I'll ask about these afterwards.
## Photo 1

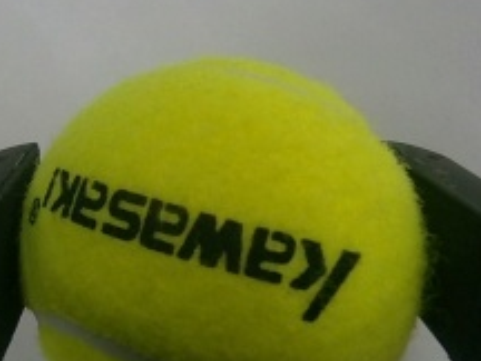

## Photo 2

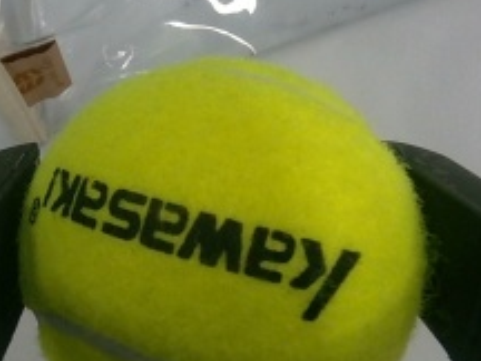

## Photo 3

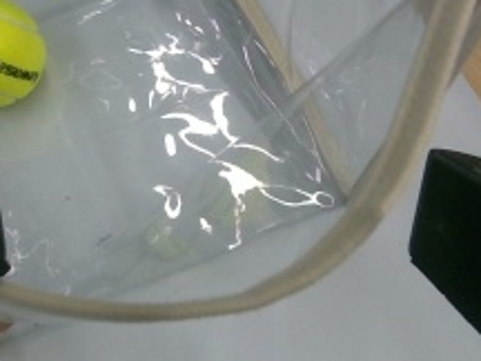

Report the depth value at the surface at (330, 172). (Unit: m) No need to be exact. 0.32 metres
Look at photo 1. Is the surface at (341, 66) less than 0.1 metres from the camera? No
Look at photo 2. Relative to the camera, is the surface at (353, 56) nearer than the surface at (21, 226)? No
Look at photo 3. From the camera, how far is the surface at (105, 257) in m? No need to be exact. 0.29 metres
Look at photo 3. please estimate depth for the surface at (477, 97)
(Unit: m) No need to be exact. 0.36 metres
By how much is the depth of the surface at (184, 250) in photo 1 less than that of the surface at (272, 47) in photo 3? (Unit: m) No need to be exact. 0.28 metres
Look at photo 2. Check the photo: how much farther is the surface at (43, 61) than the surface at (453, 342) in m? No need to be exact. 0.06 metres
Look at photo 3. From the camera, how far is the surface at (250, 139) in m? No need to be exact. 0.32 metres
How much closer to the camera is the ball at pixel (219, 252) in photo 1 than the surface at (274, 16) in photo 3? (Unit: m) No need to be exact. 0.29 metres
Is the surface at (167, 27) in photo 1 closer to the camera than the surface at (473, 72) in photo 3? Yes
